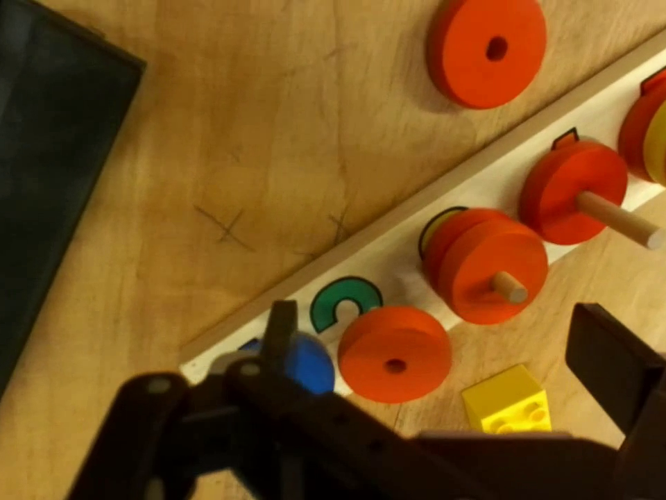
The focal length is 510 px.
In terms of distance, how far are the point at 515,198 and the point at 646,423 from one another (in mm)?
101

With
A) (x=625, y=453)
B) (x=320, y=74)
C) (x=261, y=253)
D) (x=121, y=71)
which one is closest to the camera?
(x=625, y=453)

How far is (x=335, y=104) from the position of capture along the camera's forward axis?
0.16 m

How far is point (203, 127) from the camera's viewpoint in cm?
15.3

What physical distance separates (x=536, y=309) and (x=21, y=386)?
0.20 meters

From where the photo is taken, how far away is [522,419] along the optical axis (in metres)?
0.22

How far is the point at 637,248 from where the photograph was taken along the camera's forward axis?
222mm

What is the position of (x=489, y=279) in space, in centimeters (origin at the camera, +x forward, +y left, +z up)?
(16.4, -5.1, -1.0)

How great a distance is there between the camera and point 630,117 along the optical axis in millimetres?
173

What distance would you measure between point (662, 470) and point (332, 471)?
0.166ft

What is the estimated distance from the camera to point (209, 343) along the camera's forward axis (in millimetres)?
178

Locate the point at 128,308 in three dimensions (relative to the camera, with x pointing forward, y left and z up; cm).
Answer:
(17.3, 6.9, -2.0)

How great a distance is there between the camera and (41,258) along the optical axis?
144 millimetres

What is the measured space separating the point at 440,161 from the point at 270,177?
0.06m

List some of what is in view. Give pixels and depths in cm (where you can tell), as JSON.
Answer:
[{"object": "single red-orange ring", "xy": [565, 201]}, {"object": "orange ring", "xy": [395, 381]}, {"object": "yellow brick", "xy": [504, 399], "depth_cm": 22.2}, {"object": "black tray", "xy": [18, 229], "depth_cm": 13.9}, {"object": "blue ring", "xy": [313, 367]}, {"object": "loose ring", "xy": [494, 52]}]

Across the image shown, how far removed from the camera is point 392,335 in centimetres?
16.1

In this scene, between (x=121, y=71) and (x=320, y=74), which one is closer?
(x=121, y=71)

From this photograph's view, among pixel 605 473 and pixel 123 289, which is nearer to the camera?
pixel 605 473
